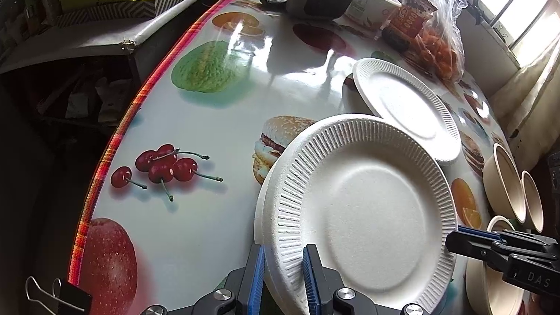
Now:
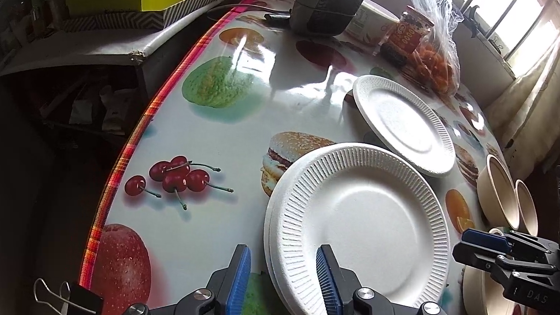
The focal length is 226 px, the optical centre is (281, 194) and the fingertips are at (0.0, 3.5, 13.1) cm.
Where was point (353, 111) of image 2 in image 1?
[353, 95]
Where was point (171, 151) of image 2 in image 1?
[158, 140]
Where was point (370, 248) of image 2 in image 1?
[376, 235]
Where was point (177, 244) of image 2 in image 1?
[164, 238]
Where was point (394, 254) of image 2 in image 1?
[401, 243]
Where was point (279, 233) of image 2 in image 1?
[275, 219]
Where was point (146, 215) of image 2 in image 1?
[132, 207]
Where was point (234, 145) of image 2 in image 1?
[224, 131]
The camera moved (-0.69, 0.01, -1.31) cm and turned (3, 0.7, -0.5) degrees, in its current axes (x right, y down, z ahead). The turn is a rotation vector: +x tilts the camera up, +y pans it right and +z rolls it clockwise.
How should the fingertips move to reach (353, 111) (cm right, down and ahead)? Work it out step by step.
Same point in image 1: (353, 95)
Lens distortion: too large to triangulate
Depth ≈ 24.6 cm
Right of the camera ≈ 8.5 cm
Down from the camera ≈ -9.7 cm
From the fingertips = (right, down, depth) - fingertips = (8.5, -9.7, 24.6) - (0.0, 3.5, 13.1) = (8.5, -13.2, 11.5) cm
Between the fingers? no
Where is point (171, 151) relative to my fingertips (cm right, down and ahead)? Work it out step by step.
Same point in image 1: (158, 140)
Lens distortion: too large to triangulate
Depth ≈ 16.7 cm
Right of the camera ≈ -9.0 cm
Down from the camera ≈ -3.5 cm
From the fingertips = (right, down, depth) - fingertips = (-9.0, -3.5, 16.7) - (0.0, 3.5, 13.1) = (-9.0, -7.0, 3.6) cm
Between the fingers? no
